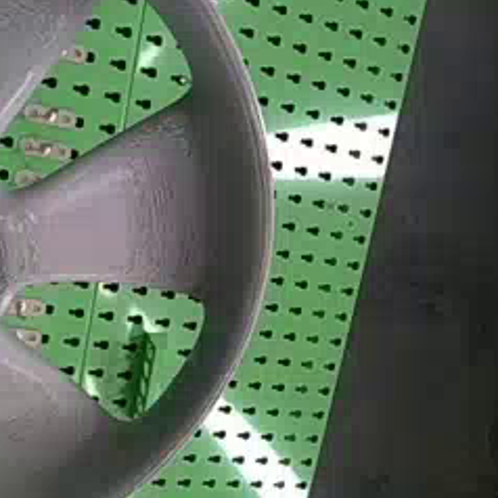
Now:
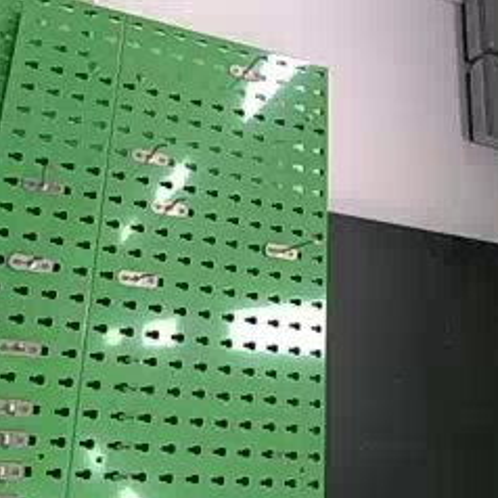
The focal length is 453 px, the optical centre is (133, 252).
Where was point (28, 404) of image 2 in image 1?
[71, 116]
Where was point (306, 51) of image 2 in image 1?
out of view
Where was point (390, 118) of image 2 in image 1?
out of view
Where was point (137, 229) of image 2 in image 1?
out of view
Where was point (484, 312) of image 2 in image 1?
out of view
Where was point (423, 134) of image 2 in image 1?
out of view
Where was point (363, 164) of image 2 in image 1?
out of view
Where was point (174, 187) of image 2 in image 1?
out of view
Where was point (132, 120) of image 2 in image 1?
out of view
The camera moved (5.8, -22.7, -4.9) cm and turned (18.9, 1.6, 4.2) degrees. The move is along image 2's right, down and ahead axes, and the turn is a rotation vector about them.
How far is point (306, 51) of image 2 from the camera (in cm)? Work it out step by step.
In image 1: out of view, so can't triangulate
Depth by eye ≈ 121.5 cm
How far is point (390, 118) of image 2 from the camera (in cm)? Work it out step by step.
In image 1: out of view, so can't triangulate
Depth by eye ≈ 123.8 cm
